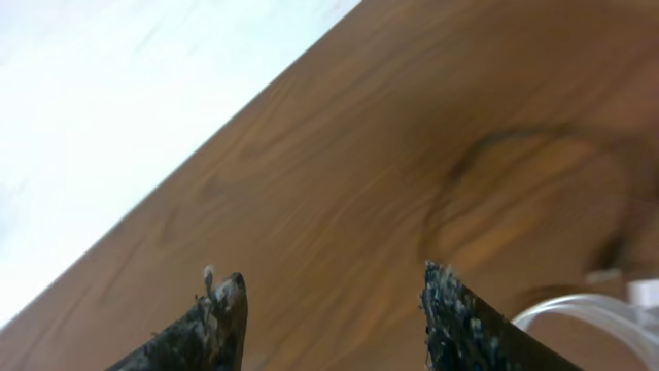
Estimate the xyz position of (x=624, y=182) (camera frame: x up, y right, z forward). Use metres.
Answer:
(0.001, 0.226, 0.251)

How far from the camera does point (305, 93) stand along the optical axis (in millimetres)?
446

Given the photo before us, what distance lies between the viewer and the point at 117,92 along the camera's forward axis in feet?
1.285

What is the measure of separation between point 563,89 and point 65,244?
672 millimetres

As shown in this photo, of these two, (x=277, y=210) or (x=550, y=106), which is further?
(x=277, y=210)

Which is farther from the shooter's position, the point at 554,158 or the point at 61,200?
the point at 61,200

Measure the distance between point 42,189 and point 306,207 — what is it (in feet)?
1.153

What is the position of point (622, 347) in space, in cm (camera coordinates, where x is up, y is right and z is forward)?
(-10.9, 19.7, 22.0)

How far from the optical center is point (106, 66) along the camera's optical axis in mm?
369

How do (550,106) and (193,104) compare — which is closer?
(550,106)

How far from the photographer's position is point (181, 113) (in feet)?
1.470

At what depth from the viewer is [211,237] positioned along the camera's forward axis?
43.2 centimetres

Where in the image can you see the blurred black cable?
[505, 135]

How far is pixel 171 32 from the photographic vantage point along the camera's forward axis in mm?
377

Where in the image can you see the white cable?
(577, 307)

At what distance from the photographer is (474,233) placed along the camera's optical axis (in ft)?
0.946

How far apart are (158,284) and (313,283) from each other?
0.787 feet

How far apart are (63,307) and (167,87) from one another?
0.403 metres

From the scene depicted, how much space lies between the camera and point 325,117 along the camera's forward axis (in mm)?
415
